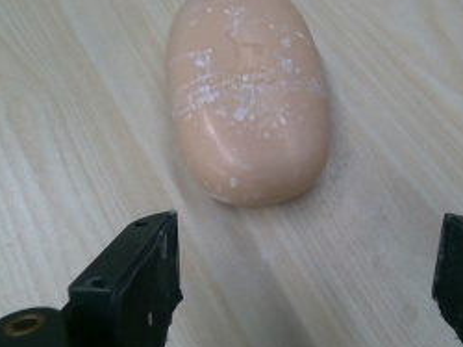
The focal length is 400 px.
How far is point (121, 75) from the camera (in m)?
0.168
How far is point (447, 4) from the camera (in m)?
0.185
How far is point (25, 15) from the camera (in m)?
0.175
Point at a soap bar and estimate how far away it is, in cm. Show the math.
Location: (247, 91)
Opposite edges: (169, 102), (326, 88)
Apparent size = √((326 − 169)² + (102 − 88)²) = 158 px
Physical size ≈ 5.6 cm
Distance from the camera = focal length × physical size ÷ apparent size = 400 × 5.6 ÷ 158 = 14.2 cm
